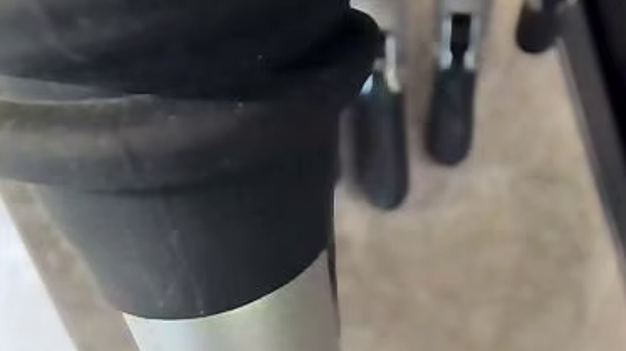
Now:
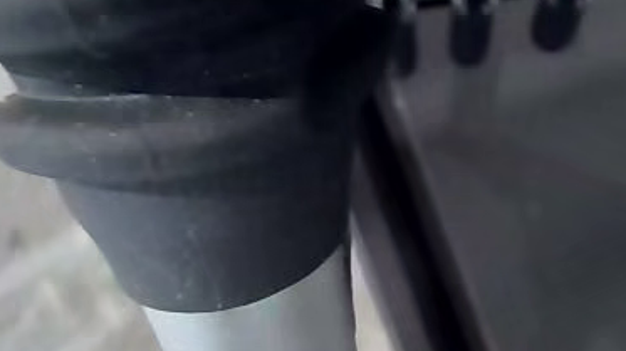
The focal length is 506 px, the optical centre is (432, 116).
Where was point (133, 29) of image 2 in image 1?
on the gripper
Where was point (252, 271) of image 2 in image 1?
on the gripper
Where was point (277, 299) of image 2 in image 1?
on the gripper
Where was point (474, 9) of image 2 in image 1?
moved
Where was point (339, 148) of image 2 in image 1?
on the gripper
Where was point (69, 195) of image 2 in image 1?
on the gripper
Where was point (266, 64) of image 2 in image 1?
on the gripper
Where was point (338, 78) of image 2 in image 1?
on the gripper
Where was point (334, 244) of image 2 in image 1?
on the gripper
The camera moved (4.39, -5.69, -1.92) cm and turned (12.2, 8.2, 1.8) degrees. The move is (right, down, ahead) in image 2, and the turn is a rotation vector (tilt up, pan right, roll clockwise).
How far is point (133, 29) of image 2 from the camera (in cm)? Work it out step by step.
In image 1: it moves with the camera, so can't triangulate
Depth by eye ~ 5.0 cm
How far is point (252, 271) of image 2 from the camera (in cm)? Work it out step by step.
In image 1: it moves with the camera, so can't triangulate
Depth by eye ~ 7.2 cm
